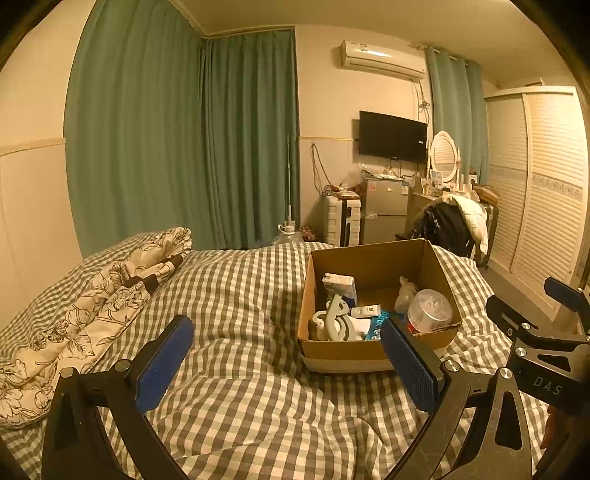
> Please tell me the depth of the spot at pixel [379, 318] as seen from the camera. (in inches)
13.1 in
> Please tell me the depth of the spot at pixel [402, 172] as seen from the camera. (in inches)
75.3 in
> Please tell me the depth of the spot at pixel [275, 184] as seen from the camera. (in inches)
83.7 in
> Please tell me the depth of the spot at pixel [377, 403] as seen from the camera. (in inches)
9.5 in
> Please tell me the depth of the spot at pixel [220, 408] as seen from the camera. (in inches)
7.4 in
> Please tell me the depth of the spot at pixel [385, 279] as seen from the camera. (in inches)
16.0 in
